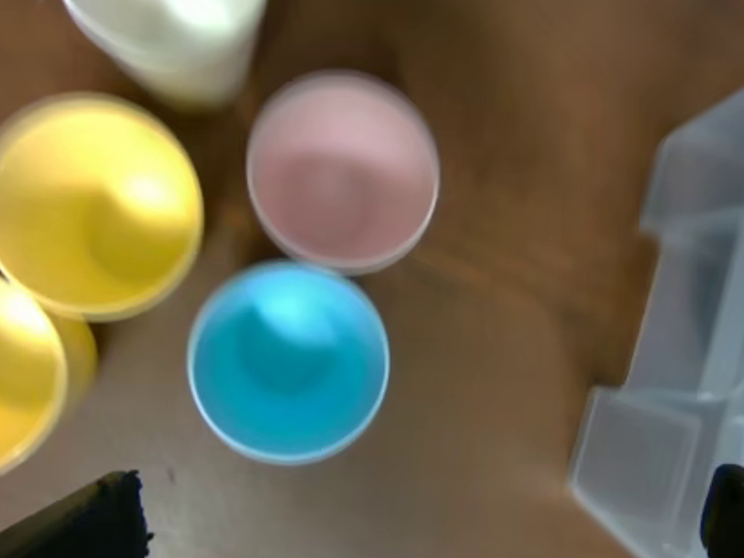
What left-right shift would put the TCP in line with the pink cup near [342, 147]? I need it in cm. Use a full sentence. Measured sideways from the fingers, the position of the pink cup near [342, 147] is 3.5 cm left.
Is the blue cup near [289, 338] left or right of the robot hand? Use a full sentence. In this image, the blue cup near [289, 338] sits on the gripper's left.
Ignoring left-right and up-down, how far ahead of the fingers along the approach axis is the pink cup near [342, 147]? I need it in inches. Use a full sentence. The approach depth from the fingertips to the pink cup near [342, 147] is about 8.8 in.
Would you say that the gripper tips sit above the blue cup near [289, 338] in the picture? No.
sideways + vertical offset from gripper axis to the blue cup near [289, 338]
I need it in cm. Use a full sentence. To center the blue cup near [289, 338] on the tool axis, the gripper moves 6.4 cm left and 8.3 cm down.
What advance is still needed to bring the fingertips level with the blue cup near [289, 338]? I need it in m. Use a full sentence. The axial distance from the jaws to the blue cup near [289, 338] is 0.192 m.
